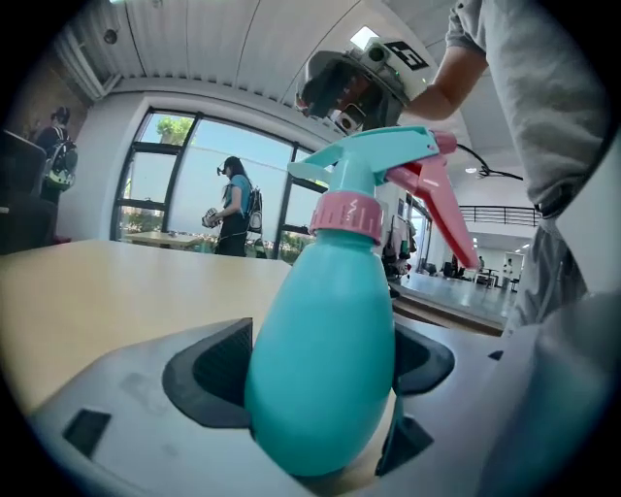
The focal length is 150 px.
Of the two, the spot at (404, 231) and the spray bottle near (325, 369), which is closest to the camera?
The spray bottle near (325, 369).
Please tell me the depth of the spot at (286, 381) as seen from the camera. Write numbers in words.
Six centimetres.
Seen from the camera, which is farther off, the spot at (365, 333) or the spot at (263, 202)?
The spot at (263, 202).
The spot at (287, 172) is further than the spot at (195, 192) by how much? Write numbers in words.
Sixty-six centimetres.
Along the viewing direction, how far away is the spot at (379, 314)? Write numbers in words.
Seven centimetres.
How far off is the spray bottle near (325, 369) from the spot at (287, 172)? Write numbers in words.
Two hundred seventy-one centimetres.
